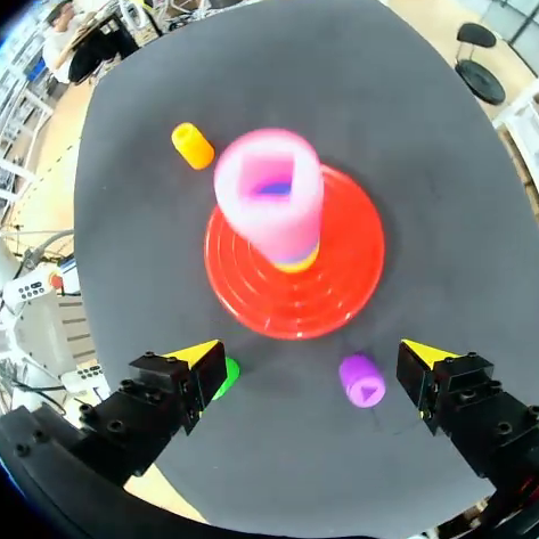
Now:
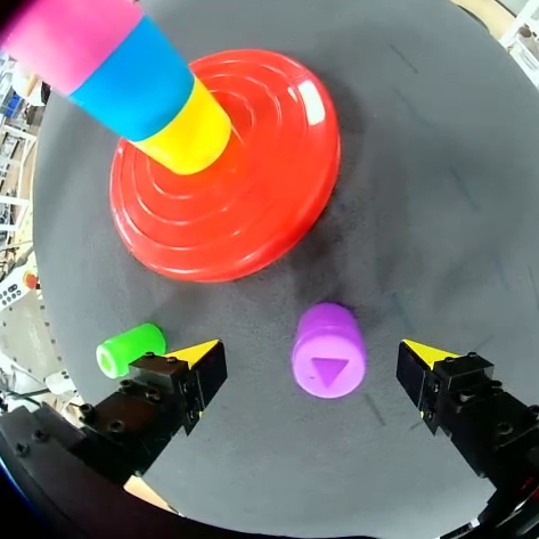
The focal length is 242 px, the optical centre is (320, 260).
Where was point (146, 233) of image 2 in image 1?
[250, 304]
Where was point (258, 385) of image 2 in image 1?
[308, 403]
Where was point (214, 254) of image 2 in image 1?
[304, 327]
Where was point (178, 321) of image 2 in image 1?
[256, 360]
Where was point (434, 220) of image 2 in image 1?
[428, 314]
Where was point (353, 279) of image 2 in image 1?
[377, 345]
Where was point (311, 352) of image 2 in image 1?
[361, 386]
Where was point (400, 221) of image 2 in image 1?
[409, 314]
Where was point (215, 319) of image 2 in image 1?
[288, 361]
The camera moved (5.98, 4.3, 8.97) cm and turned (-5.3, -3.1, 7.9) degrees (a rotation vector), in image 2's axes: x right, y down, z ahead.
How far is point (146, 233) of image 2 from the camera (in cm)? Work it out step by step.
Match in image 1: (250, 304)
Lens distortion: too large to triangulate
Depth by eye ≈ 11.7 cm
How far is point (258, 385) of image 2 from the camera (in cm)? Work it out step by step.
Match in image 1: (308, 403)
Lens distortion: too large to triangulate
Depth by eye ≈ 14.0 cm
